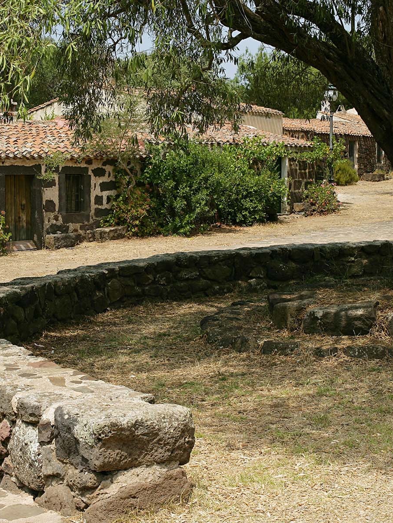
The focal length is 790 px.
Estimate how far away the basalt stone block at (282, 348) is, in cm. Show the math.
Edge pixels: (261, 347), (298, 348)
True span ≈ 35.9 cm
Apparent span = sqrt((298 - 261)^2 + (348 - 347)^2) = 37 px
Distance from the camera = focal length * true span / apparent span = 790 * 35.9 / 37 = 766.5 cm
